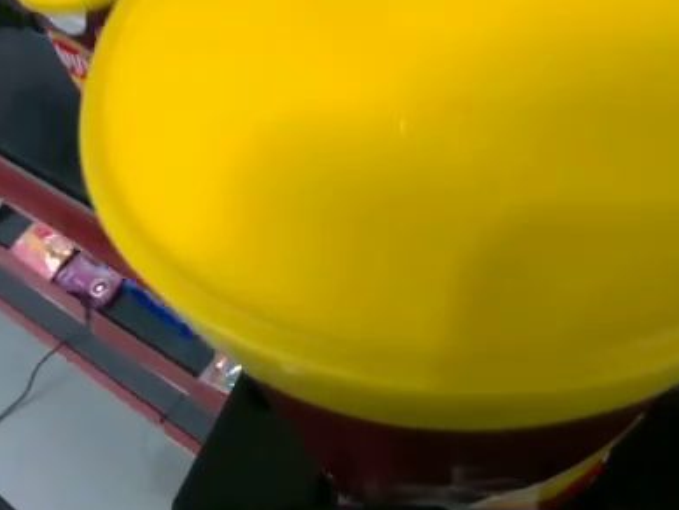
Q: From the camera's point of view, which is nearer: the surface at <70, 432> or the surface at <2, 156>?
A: surface at <2, 156>
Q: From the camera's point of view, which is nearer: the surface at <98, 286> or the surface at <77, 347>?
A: surface at <98, 286>
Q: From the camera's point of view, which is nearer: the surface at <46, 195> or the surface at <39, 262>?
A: surface at <46, 195>
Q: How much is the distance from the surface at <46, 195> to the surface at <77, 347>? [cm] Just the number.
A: 91
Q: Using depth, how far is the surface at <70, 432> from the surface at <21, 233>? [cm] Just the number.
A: 52
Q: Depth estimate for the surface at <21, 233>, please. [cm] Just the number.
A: 101
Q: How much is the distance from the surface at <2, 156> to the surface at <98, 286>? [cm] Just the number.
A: 42
